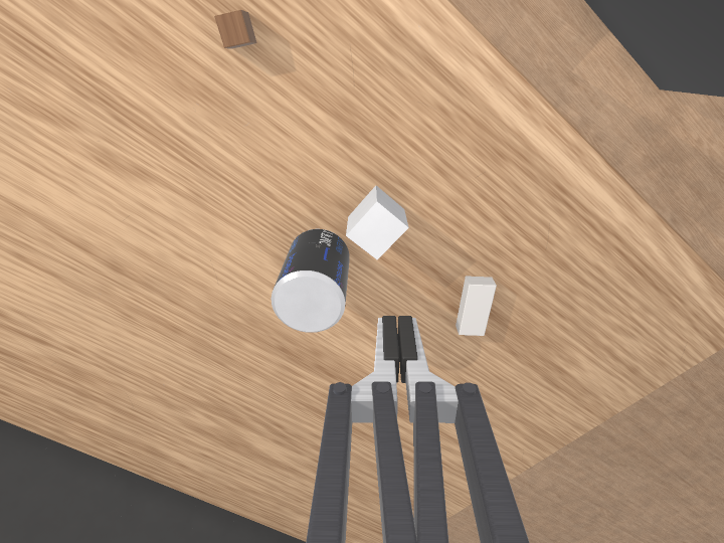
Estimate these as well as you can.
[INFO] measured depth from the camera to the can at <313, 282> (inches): 14.4
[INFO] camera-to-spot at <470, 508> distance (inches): 73.8
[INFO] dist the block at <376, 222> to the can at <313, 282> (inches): 3.6
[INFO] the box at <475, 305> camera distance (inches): 19.0
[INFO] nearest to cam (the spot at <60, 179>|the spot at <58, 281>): spot at <60, 179>
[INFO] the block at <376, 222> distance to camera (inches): 15.5
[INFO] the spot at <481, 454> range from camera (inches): 4.4
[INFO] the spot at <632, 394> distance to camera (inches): 23.0
